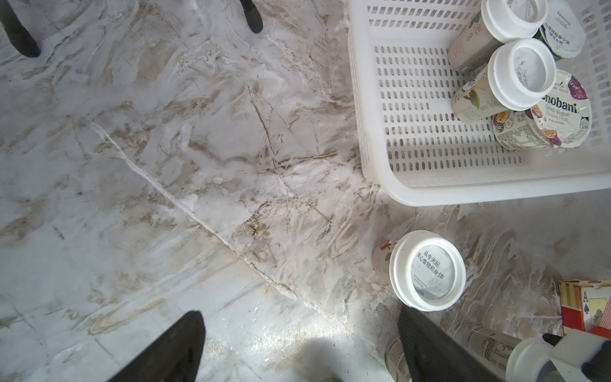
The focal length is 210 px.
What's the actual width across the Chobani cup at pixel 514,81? 6.1cm
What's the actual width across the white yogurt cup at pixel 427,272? 6.9cm
